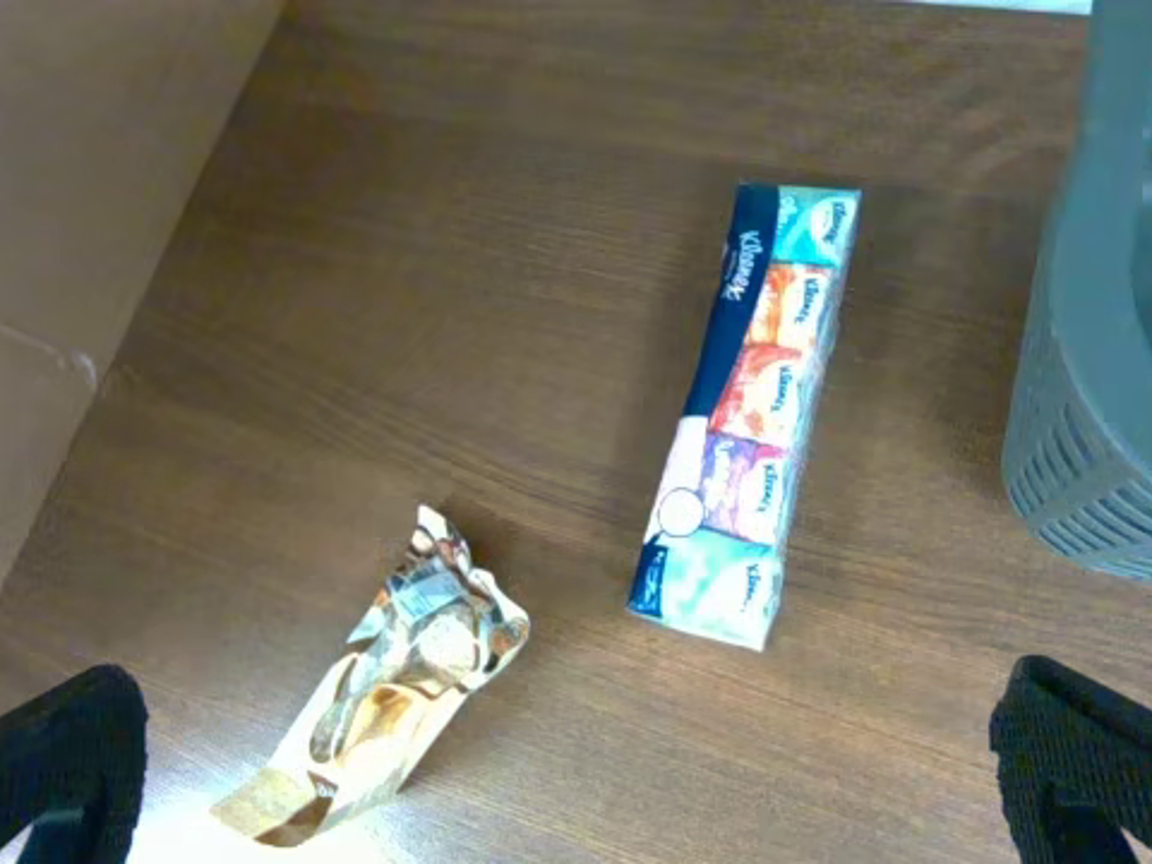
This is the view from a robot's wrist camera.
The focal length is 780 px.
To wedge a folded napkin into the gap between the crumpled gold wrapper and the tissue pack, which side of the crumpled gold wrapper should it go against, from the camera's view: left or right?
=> right
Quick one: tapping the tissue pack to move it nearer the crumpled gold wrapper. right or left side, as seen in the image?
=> right
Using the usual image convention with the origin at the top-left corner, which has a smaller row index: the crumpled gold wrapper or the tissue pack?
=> the tissue pack
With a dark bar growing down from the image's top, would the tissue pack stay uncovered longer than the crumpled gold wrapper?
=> no
